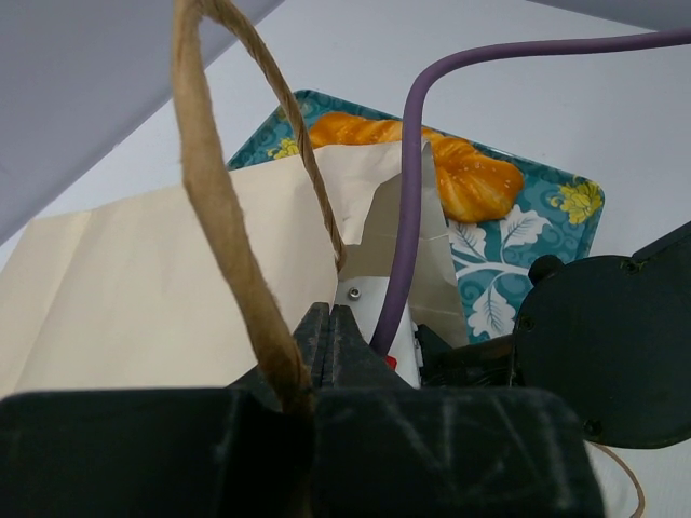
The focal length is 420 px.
Hey, which is nearer the camera, the surface at <27, 23> or the surface at <160, 159>?
Answer: surface at <27, 23>
Which sits further from the lens, the surface at <633, 380> or the surface at <550, 277>?
Answer: surface at <550, 277>
need distance the surface at <555, 16> to the surface at <217, 50>
Answer in m. Digits only.
Answer: 0.485
Determine whether the surface at <43, 26> is positioned farther from the camera than the surface at <217, 50>. Reply YES or NO.
Answer: NO
